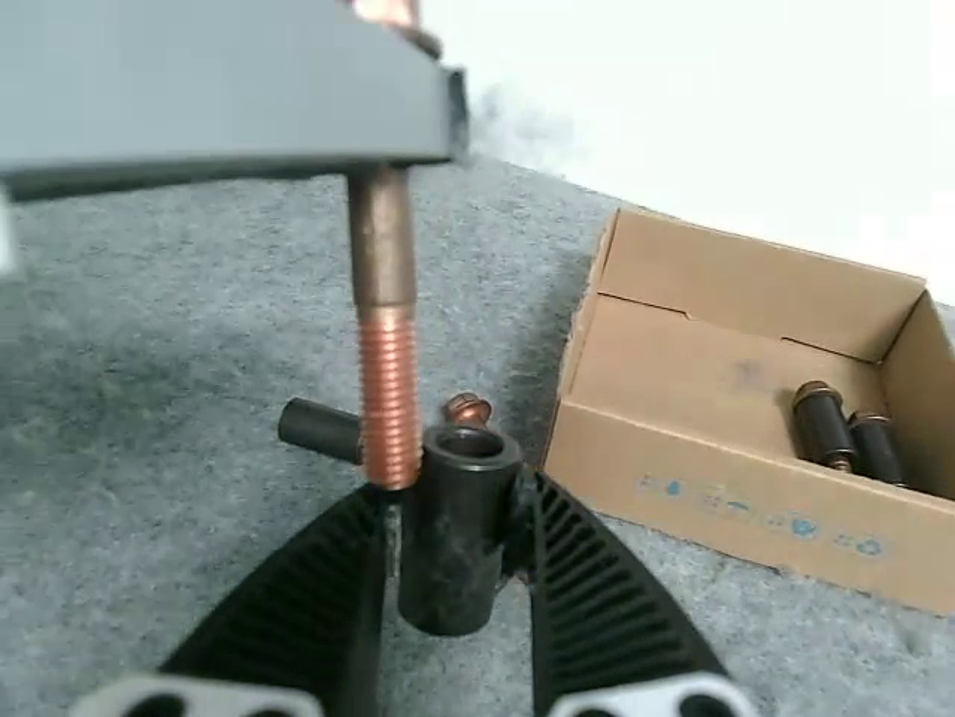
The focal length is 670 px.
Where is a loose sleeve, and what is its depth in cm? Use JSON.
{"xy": [321, 427], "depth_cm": 25.4}
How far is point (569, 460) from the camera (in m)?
0.236
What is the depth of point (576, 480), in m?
0.242
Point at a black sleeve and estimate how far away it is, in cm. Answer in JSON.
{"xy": [452, 575], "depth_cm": 11.6}
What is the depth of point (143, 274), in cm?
33.8
